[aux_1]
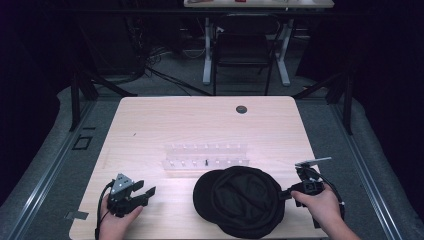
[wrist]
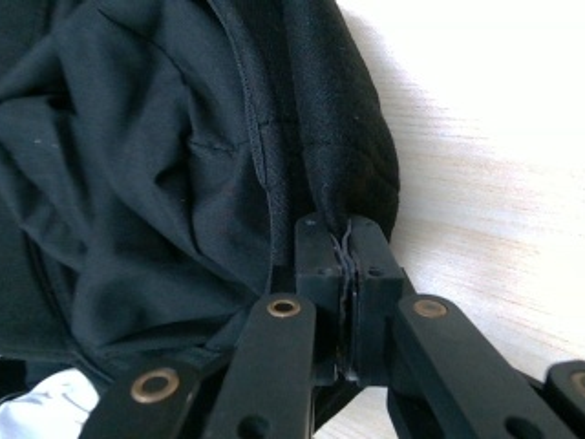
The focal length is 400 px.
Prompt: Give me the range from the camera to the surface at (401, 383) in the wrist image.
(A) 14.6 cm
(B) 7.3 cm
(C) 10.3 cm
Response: B

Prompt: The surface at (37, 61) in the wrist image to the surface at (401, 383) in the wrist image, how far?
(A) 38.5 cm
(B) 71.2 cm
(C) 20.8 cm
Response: C

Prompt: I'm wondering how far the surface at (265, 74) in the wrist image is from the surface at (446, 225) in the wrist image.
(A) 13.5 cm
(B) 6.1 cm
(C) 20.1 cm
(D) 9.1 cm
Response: D

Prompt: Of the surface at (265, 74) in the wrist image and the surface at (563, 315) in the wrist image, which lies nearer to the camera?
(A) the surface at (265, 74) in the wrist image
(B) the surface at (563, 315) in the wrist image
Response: A

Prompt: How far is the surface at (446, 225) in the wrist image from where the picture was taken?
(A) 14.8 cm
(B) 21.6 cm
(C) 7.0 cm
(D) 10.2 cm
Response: A

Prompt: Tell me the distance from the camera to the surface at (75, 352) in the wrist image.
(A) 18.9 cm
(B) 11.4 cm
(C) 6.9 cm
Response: A

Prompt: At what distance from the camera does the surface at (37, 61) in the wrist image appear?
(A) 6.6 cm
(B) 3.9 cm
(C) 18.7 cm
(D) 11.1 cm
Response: C

